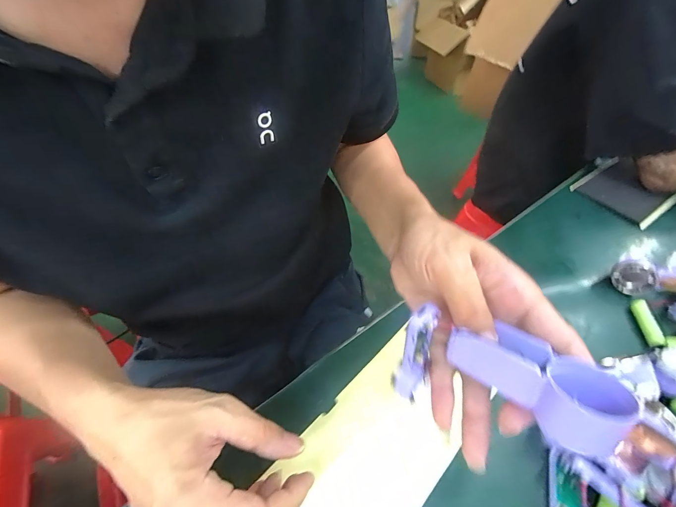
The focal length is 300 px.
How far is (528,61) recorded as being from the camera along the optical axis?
25.11 inches

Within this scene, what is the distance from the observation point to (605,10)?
18.84 inches

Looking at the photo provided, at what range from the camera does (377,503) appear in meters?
0.251

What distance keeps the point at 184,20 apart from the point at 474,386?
0.874 ft

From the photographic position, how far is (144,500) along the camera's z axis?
0.174 m

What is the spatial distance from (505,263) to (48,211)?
1.012ft

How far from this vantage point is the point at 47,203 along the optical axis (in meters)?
0.200

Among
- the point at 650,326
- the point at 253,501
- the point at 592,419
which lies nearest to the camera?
the point at 592,419

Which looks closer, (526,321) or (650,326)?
(526,321)

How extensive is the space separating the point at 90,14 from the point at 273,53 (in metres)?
0.100

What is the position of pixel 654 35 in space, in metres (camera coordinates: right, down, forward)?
(0.439, -0.303, 0.419)

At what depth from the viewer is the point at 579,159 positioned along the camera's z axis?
1.860ft

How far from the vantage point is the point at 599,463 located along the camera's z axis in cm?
23.0

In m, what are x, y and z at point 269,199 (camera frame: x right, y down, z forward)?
(-0.067, -0.053, 0.297)

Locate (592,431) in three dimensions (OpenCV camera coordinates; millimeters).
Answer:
(124, 87, 148)

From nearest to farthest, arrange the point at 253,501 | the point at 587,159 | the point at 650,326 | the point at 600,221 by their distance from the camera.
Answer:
1. the point at 253,501
2. the point at 650,326
3. the point at 600,221
4. the point at 587,159

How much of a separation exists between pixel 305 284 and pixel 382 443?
0.207 meters

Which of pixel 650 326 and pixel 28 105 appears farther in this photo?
pixel 650 326

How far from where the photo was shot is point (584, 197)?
492 mm

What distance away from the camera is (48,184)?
19.1 centimetres

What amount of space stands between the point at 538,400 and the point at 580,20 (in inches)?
26.34

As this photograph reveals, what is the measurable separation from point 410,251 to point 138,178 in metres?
0.196
